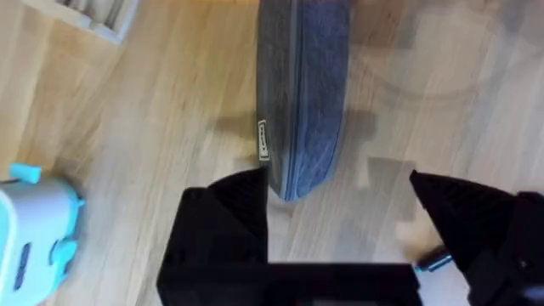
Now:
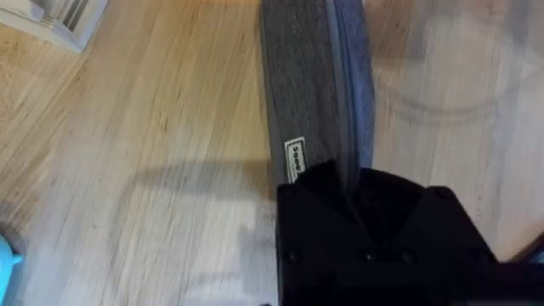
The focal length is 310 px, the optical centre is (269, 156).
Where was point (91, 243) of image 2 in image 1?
[130, 194]
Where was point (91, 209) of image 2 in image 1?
[130, 169]
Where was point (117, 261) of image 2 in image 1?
[149, 208]
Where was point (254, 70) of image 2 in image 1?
[256, 59]
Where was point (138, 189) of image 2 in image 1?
[163, 155]
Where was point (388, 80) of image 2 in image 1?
[374, 68]
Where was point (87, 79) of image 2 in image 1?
[125, 66]
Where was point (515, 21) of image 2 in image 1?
[510, 9]
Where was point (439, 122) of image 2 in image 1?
[419, 108]
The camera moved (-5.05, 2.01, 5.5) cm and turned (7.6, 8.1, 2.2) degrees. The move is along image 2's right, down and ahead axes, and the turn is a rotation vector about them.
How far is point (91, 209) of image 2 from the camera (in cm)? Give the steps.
Same point in image 1: (130, 169)
Lens distortion: small
Without the rotation = (130, 169) rotated by (-7.6, -8.1, -2.2) degrees = (72, 220)
Shift in x = 72 - 91 = -19 px
Pixels from centre = 72 - 269 = -197 px
Depth = (focal length * move right - pixels from centre * move ahead) / shift = (310 * (-5.05) - (-197) * 5.5) / (-19) = (-1565.5 - (-1083.5)) / (-19) = -482 / (-19) = 25.4 cm
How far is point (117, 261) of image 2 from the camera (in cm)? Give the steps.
Same point in image 1: (149, 208)
Lens distortion: small
Without the rotation = (149, 208) rotated by (-7.6, -8.1, -2.2) degrees = (93, 263)
Shift in x = 93 - 117 = -24 px
Pixels from centre = 93 - 269 = -176 px
Depth = (focal length * move right - pixels from centre * move ahead) / shift = (310 * (-5.05) - (-176) * 5.5) / (-24) = (-1565.5 - (-968)) / (-24) = -597.5 / (-24) = 24.9 cm
